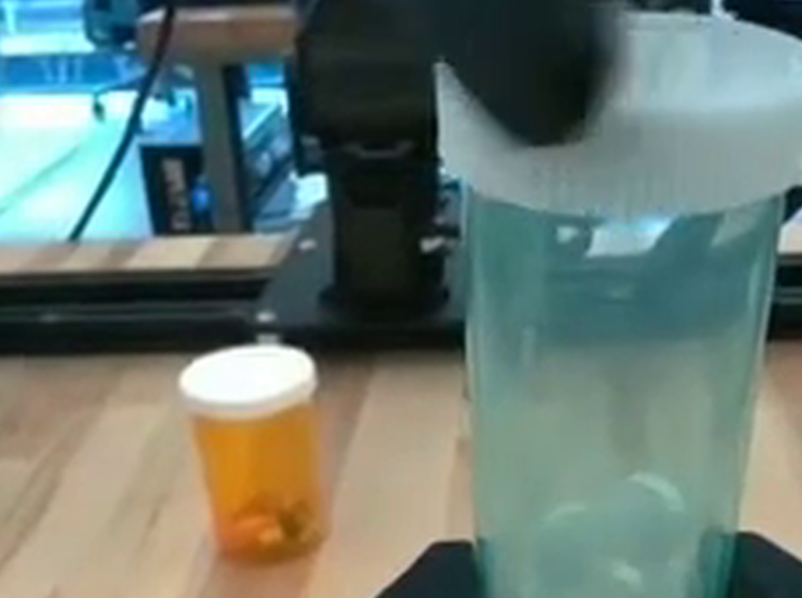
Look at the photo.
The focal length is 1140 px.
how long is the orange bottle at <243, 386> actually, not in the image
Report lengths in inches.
2.9
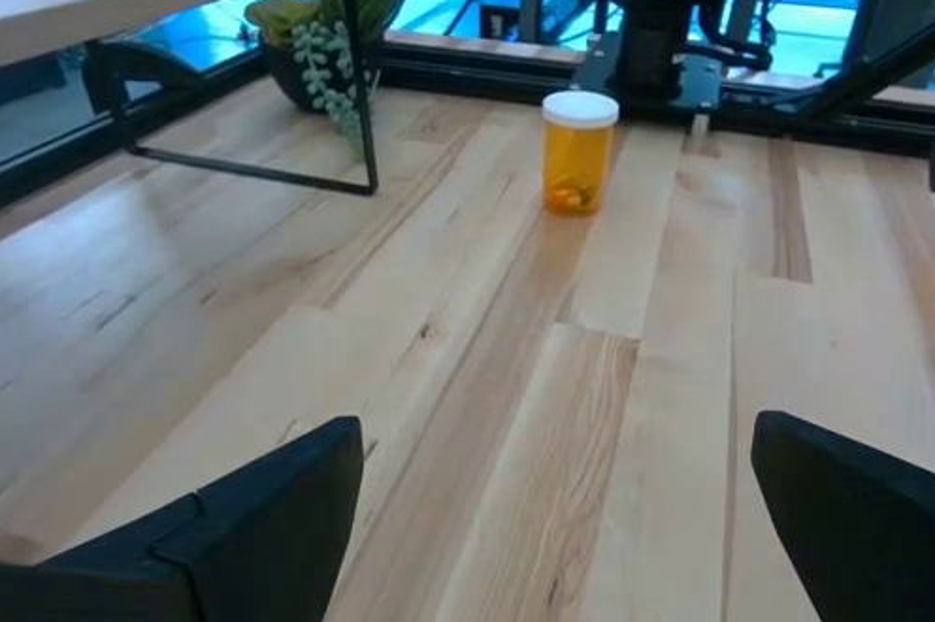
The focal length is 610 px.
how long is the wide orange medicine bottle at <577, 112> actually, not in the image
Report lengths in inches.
2.9
